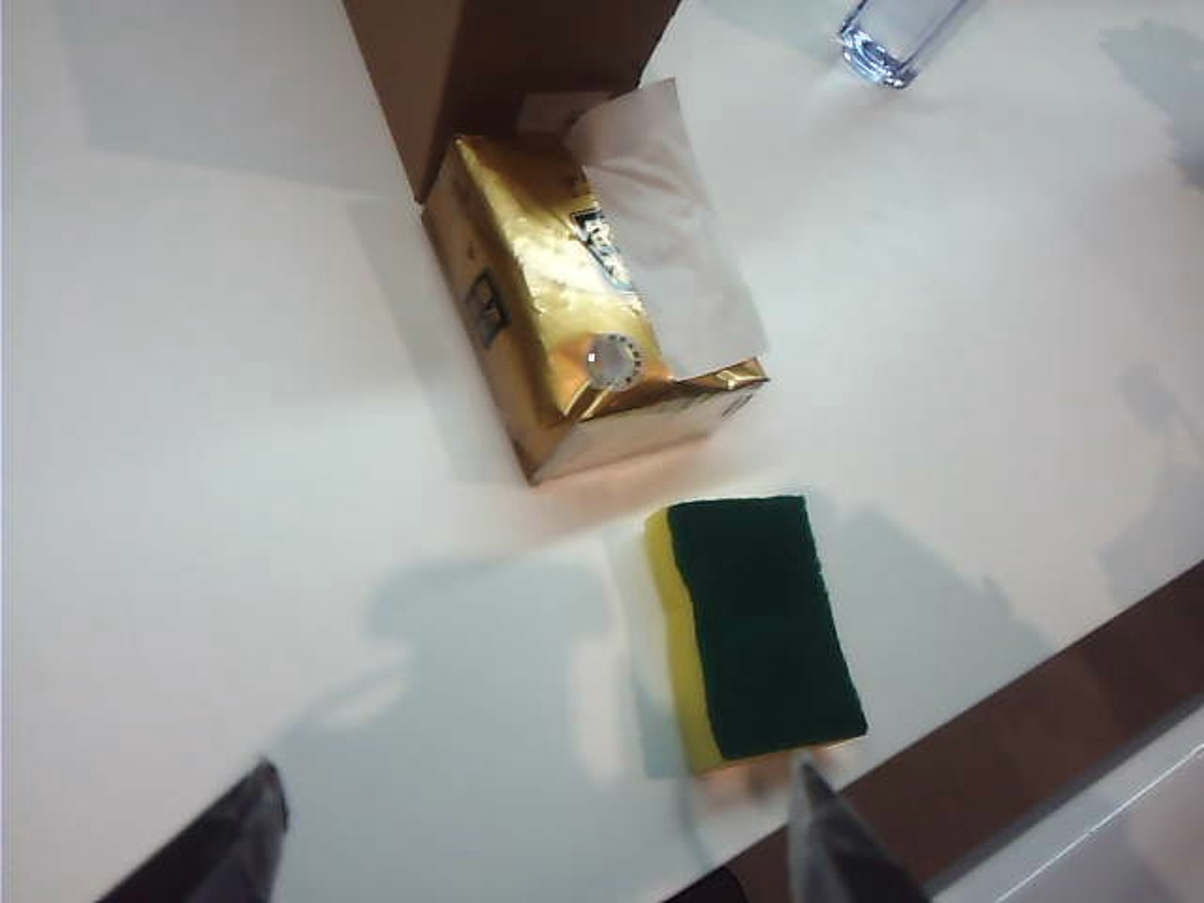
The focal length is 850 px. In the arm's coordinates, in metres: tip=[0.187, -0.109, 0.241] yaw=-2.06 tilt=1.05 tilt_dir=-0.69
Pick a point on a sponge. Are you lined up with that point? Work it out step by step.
Sponge: at (762, 685)
Where the gripper would land if lowered straight down: (358, 883)
Offset right in the picture ≈ 0.140 m
Offset up in the picture ≈ 0.072 m
Picture right, in the arm's axes = (cos(yaw), sin(yaw)) = (cos(-2.06), sin(-2.06)) = (-0.470, -0.883)
Picture up, in the arm's axes = (-sin(yaw), cos(yaw)) = (0.883, -0.470)
Move = offset right × picture right + offset up × picture up = 0.140 × (-0.470, -0.883) + 0.072 × (0.883, -0.470) = (-0.002, -0.157) m
New position = tip + move = (0.187, -0.109) + (-0.002, -0.157) = (0.185, -0.266) m
Length of the move = √((-0.002)² + (-0.157)²) = 0.157 m
Lined up (within 0.02 m)? 0.157 ≥ 0.02, so no
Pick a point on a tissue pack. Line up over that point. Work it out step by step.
Tissue pack: at (587, 394)
Where the gripper would land if lowered straight down: (358, 883)
Offset right in the picture ≈ 0.051 m
Offset up in the picture ≈ 0.163 m
Picture right, in the arm's axes = (cos(yaw), sin(yaw)) = (cos(-2.06), sin(-2.06)) = (-0.470, -0.883)
Picture up, in the arm's axes = (-sin(yaw), cos(yaw)) = (0.883, -0.470)
Move = offset right × picture right + offset up × picture up = 0.051 × (-0.470, -0.883) + 0.163 × (0.883, -0.470) = (0.120, -0.122) m
New position = tip + move = (0.187, -0.109) + (0.120, -0.122) = (0.307, -0.231) m
Length of the move = √(0.120² + (-0.122)²) = 0.171 m
Lined up to begin with (within 0.02 m)? 0.171 ≥ 0.02, so no
